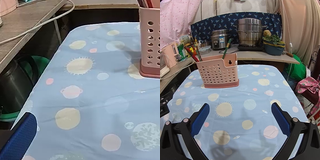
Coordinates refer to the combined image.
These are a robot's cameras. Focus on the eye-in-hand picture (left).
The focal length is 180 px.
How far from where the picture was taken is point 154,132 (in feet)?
0.805

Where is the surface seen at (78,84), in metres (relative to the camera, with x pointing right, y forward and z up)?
(-0.004, 0.361, -0.009)

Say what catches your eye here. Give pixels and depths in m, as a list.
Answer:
- blue planet-print cloth (134, 109): 0.286 m

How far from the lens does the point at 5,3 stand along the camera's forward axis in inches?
23.10

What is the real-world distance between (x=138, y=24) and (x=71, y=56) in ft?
0.766

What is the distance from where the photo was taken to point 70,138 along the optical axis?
0.275 m

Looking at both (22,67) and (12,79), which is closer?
(12,79)

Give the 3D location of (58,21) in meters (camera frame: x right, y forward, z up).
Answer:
(-0.098, 0.712, 0.244)

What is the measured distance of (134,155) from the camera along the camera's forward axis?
0.230 metres

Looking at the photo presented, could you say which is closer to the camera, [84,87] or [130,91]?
[130,91]

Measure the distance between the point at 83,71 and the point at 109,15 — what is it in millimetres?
318

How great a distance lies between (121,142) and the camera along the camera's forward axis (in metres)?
0.249

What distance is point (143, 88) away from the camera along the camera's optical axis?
315mm

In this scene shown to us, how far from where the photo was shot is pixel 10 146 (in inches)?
3.31

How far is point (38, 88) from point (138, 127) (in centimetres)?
22.3

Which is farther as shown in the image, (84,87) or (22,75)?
(22,75)

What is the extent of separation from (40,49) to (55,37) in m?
0.103

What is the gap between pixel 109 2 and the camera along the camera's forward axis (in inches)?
22.32
